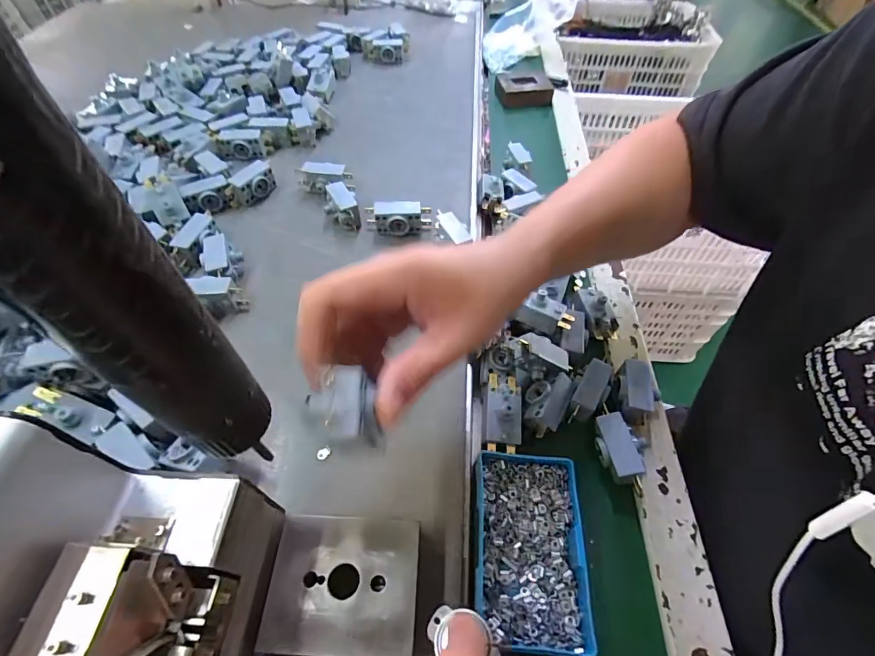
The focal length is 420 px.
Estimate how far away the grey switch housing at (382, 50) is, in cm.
66.7
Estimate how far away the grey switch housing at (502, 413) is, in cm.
32.6
